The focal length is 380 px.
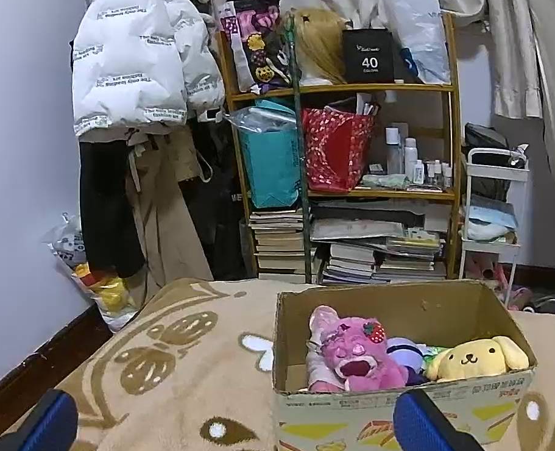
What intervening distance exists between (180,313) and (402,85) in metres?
0.855

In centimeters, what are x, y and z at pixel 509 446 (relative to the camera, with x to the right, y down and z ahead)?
(25.5, 21.5, 28.8)

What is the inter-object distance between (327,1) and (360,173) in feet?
2.025

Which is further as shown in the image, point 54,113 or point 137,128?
point 54,113

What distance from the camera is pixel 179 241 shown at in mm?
1218

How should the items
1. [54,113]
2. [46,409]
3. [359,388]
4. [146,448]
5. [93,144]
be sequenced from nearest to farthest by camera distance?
[46,409]
[359,388]
[146,448]
[93,144]
[54,113]

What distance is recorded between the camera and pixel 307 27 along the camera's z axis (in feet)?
3.367

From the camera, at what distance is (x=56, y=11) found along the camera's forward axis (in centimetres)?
107.8

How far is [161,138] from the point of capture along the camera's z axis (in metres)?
1.124

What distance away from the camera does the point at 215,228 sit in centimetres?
131.1

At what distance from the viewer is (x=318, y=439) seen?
0.959 ft

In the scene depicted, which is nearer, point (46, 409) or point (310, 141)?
point (46, 409)

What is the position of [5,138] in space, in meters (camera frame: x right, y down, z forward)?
(-0.850, -0.318, 0.955)

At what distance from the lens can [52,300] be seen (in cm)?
112.5

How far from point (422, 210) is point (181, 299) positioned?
0.844 m

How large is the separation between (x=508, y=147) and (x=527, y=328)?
2.330ft

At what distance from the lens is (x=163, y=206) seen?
1.179 m

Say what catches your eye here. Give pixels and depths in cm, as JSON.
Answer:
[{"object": "cluttered wooden shelf", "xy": [364, 180], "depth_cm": 116.8}, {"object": "purple plush", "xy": [406, 353], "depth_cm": 36.7}, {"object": "hanging white puffer jacket", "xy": [138, 64], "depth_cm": 83.1}, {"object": "open cardboard box", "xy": [351, 424], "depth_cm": 28.1}, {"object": "pink plush bear", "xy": [354, 359], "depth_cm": 27.7}, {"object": "yellow plush dog", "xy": [479, 359], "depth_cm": 29.6}]
